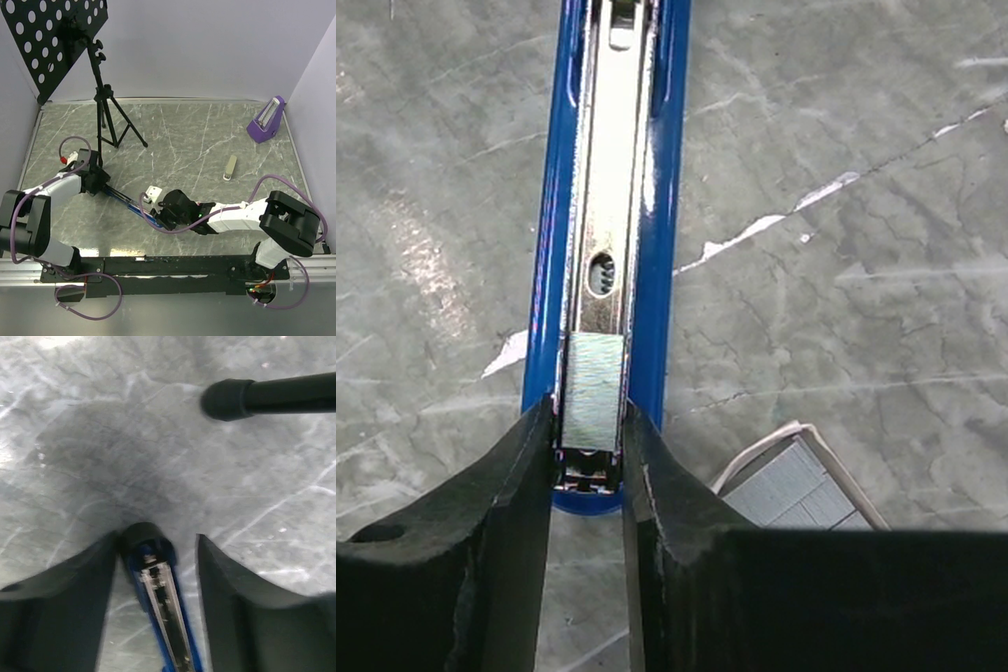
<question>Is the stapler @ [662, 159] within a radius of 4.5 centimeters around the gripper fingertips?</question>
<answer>Nope</answer>
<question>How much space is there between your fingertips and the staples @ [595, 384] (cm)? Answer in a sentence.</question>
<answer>The gap is 1.0 centimeters.</answer>
